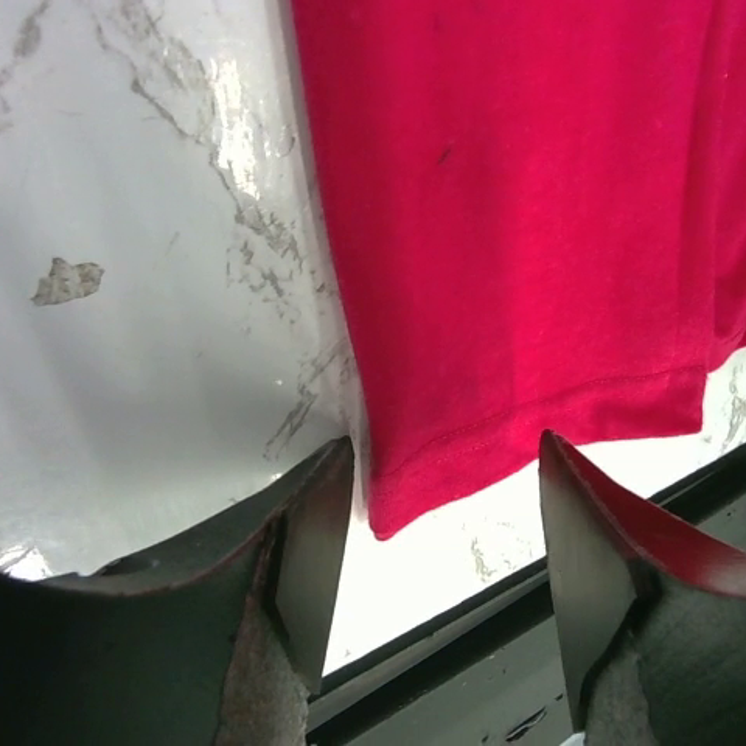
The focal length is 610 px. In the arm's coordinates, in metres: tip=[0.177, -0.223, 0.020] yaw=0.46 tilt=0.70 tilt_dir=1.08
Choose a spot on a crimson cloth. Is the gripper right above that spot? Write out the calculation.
Crimson cloth: pixel (585, 198)
Going straight down, the gripper lands at: (423, 437)
Error right in the image ≈ 0.049 m
Error up in the image ≈ 0.053 m
Image right, in the arm's axes = (cos(yaw), sin(yaw)) = (cos(0.46), sin(0.46)) = (0.896, 0.444)
Image up, in the arm's axes = (-sin(yaw), cos(yaw)) = (-0.444, 0.896)
Move = error right × image right + error up × image up = 0.049 × (0.896, 0.444) + 0.053 × (-0.444, 0.896) = (0.020, 0.069) m
Target = tip + move = (0.177, -0.223) + (0.020, 0.069) = (0.197, -0.154) m
Length of the move = √(0.020² + 0.069²) = 0.072 m
Lined up (within 0.02 m)? 0.072 ≥ 0.02, so no
